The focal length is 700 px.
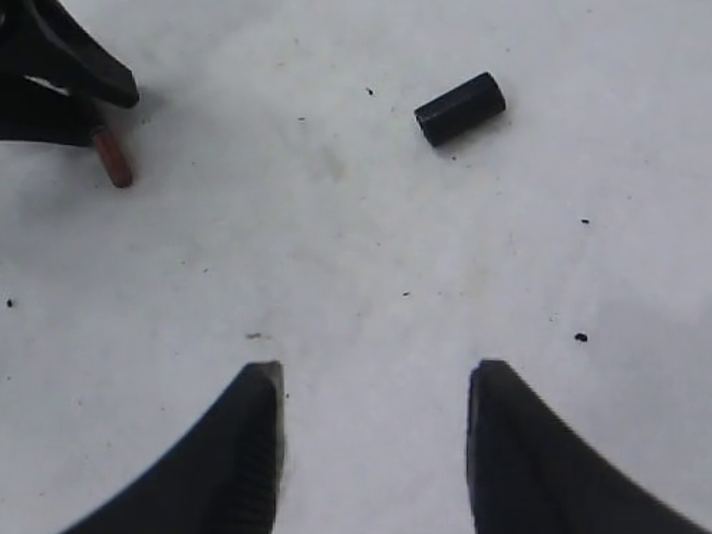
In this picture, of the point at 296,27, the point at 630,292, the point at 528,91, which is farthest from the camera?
the point at 296,27

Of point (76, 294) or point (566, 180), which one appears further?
point (76, 294)

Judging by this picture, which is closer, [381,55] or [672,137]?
[672,137]

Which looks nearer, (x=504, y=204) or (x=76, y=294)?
(x=504, y=204)

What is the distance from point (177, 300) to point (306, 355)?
0.203 feet

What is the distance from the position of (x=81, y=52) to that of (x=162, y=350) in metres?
0.13

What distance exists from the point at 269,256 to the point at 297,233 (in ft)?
0.05

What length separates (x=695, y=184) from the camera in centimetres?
26.2

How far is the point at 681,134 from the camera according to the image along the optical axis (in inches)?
10.57

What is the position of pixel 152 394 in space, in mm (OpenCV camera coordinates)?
(-81, 51, 289)

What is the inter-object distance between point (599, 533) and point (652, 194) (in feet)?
0.72

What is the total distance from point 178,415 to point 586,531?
0.23 metres

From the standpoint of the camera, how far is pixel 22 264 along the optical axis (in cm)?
31.9

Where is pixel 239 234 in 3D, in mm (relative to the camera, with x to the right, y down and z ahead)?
(-50, -14, 299)

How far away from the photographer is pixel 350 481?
26.3cm

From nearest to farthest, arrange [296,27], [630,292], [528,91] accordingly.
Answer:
[630,292] → [528,91] → [296,27]

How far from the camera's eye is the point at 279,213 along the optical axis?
0.977 feet

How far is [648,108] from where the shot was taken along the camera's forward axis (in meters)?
0.27

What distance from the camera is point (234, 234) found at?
300 millimetres

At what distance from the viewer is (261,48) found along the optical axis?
32.2cm

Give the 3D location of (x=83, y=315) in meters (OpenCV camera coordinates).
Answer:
(-0.116, 0.020, 0.306)

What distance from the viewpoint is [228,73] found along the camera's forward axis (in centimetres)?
32.2

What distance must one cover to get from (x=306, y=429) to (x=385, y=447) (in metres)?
0.03
